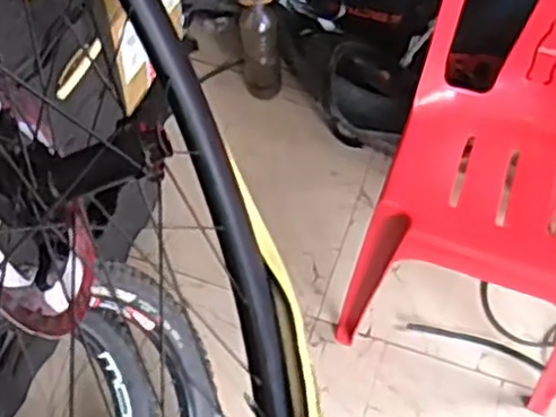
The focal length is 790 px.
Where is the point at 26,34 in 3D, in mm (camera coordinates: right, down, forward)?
(-369, -255, 1120)

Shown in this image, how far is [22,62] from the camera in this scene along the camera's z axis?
1.133 meters

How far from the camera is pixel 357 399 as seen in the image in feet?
5.111

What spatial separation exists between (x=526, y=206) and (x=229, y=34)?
0.986 m

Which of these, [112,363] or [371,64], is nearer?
[112,363]

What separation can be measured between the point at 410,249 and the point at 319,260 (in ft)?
1.752

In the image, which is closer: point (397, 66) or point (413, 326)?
point (413, 326)

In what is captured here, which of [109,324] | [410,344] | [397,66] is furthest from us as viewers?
[397,66]

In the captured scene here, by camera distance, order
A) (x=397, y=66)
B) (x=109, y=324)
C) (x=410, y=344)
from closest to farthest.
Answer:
1. (x=109, y=324)
2. (x=410, y=344)
3. (x=397, y=66)

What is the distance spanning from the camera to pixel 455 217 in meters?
1.285

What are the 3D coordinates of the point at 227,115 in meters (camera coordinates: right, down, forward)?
(-0.129, -0.236, 1.979)

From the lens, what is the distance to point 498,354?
5.294 ft

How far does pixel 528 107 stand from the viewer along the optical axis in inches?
55.55

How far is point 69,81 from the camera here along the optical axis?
126.9cm

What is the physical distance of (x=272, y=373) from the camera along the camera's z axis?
2.097 feet

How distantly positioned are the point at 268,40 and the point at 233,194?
115.7 centimetres

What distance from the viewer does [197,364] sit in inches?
52.24

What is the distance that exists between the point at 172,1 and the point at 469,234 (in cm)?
80.3

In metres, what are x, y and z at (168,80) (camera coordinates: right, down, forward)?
(-0.094, -0.110, 0.664)

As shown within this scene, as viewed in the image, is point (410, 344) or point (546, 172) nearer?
point (546, 172)

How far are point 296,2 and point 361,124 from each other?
0.314 m

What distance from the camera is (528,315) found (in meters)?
1.669

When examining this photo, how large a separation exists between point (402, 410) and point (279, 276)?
36.55 inches
